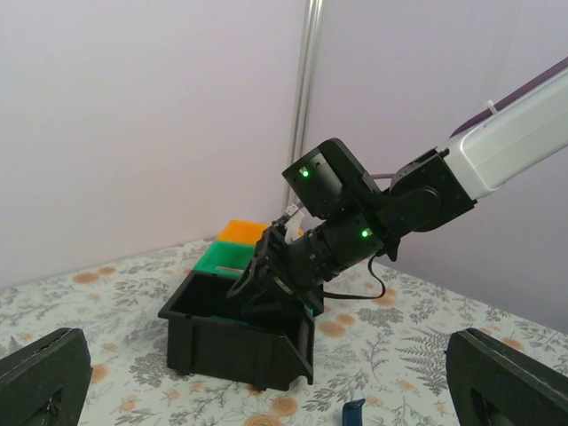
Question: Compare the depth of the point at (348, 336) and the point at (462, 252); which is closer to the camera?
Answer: the point at (348, 336)

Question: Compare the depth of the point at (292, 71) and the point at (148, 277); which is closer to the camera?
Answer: the point at (148, 277)

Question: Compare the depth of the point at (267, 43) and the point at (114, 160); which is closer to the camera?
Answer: the point at (114, 160)

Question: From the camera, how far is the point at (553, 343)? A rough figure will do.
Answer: 616 millimetres

